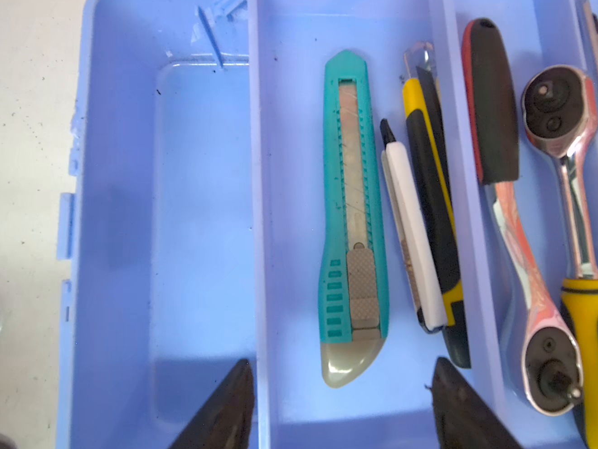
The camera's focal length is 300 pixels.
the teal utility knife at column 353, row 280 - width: 2.8 centimetres
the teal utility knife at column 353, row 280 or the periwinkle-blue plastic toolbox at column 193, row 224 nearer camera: the teal utility knife
